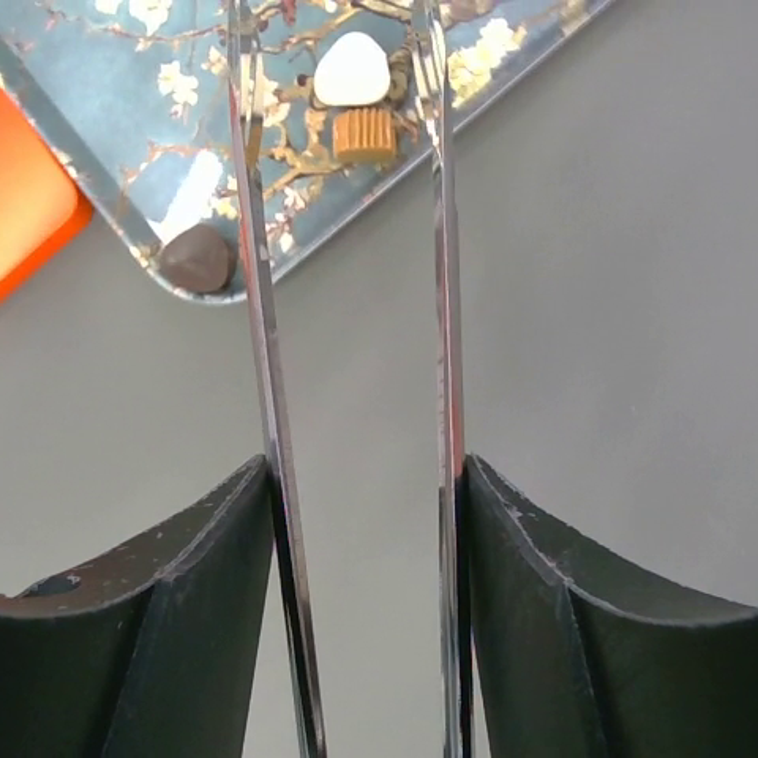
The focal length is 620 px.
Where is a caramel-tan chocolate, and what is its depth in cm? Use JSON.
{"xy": [362, 130], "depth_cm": 27.4}
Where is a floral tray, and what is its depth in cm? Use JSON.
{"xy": [117, 79], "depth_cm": 30.7}
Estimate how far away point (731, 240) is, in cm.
28.3
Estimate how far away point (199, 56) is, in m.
0.301
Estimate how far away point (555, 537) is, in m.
0.095
